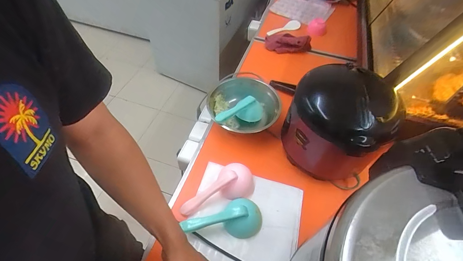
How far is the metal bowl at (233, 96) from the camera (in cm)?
82.9
